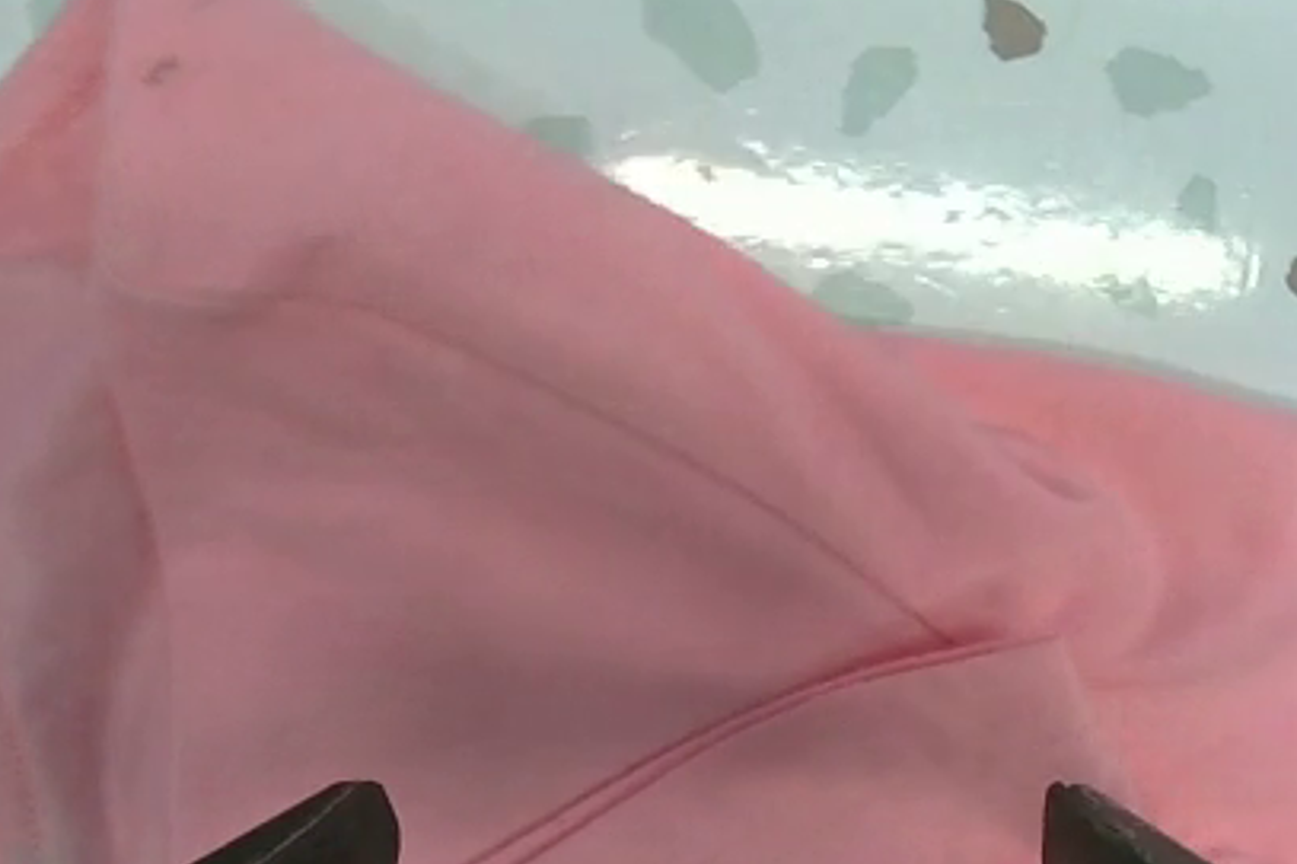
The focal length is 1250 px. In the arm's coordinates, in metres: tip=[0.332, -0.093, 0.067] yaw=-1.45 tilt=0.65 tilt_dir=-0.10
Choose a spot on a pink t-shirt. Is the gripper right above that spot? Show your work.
Pink t-shirt: at (540, 562)
Where the gripper would land: (672, 691)
Error right in the picture: about -0.020 m
Error up in the picture: about 0.022 m
Picture right, in the arm's axes = (cos(yaw), sin(yaw)) = (cos(-1.45), sin(-1.45)) = (0.121, -0.993)
Picture up, in the arm's axes = (-sin(yaw), cos(yaw)) = (0.993, 0.121)
Move = error right * picture right + error up * picture up = -0.020 * (0.121, -0.993) + 0.022 * (0.993, 0.121) = (0.019, 0.023) m
Target = tip + move = (0.332, -0.093) + (0.019, 0.023) = (0.351, -0.070) m
Length of the move = sqrt(0.019^2 + 0.023^2) = 0.030 m
Lined up (within 0.02 m)? 0.030 >= 0.02, so no
